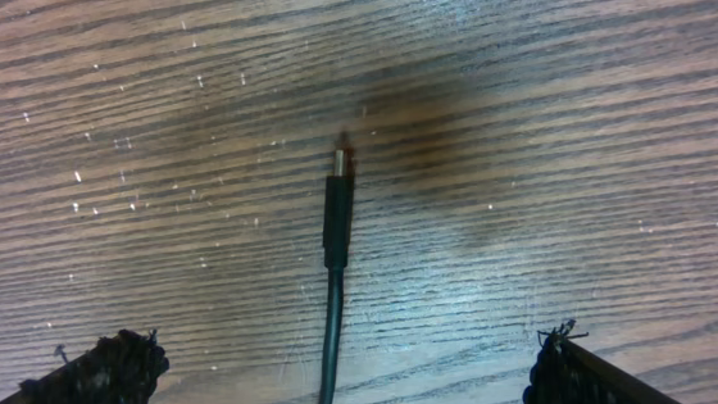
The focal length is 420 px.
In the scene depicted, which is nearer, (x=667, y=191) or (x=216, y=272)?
(x=667, y=191)

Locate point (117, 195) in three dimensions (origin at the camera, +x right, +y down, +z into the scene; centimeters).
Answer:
(-7.9, -0.2, 13.3)

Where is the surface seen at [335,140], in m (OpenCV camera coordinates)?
(-0.007, -0.018, 0.121)

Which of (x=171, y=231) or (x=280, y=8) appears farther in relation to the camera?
(x=171, y=231)

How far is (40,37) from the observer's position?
0.394 feet

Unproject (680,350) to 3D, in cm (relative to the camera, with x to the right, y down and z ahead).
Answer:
(10.1, 4.7, 13.1)

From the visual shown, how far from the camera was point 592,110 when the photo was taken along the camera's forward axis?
0.369 ft

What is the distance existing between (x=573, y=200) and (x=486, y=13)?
0.058 metres

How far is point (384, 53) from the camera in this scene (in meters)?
0.113

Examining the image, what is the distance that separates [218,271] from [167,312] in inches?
1.07

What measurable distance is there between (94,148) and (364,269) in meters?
0.094

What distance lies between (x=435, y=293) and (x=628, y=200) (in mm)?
62

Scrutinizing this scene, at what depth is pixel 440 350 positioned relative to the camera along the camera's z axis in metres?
0.139

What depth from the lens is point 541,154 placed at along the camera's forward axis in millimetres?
117

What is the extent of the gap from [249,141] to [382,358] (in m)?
0.084

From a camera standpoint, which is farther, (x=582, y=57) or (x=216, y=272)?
(x=216, y=272)

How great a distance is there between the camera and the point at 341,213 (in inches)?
4.74

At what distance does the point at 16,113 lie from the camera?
128 mm

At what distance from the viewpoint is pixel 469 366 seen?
0.459 feet

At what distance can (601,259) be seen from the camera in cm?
12.5

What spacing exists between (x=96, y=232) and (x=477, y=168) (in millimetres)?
126
